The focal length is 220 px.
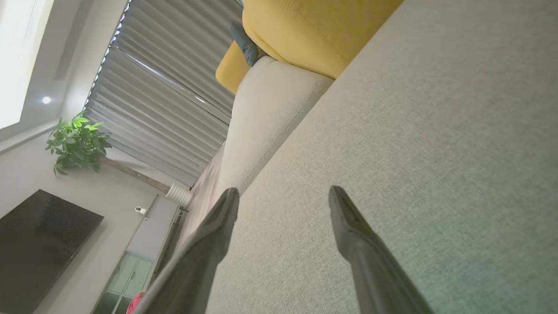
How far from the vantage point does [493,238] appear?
0.11 m

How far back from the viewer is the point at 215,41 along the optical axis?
337.1 cm

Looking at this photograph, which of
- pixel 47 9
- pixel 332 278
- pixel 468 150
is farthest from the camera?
pixel 47 9

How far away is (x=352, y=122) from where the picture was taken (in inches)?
10.33

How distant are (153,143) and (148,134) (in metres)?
0.17

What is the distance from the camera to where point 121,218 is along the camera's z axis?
2.81 meters

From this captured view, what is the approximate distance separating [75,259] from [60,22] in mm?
2679

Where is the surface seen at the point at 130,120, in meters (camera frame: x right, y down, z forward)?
(-2.401, -0.586, 3.658)

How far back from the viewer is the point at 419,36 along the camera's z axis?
0.26 metres

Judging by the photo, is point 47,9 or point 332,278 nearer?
point 332,278

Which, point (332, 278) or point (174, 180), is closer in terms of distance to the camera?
point (332, 278)

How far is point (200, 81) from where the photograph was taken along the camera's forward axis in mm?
3563

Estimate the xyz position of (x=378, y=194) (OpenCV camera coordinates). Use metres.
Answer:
(0.080, 0.030, 0.177)

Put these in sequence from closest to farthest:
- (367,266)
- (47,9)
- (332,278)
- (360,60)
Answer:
(367,266) → (332,278) → (360,60) → (47,9)

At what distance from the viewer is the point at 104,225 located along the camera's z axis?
2587 millimetres

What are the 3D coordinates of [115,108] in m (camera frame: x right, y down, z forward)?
(-2.577, -0.763, 3.555)

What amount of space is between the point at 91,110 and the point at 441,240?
182.26 inches

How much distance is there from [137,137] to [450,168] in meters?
4.43

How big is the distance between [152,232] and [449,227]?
301.6cm

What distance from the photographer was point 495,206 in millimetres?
115

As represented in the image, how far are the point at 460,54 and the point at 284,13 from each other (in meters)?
0.40

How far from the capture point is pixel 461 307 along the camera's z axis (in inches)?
4.08

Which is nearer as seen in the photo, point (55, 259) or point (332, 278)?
point (332, 278)
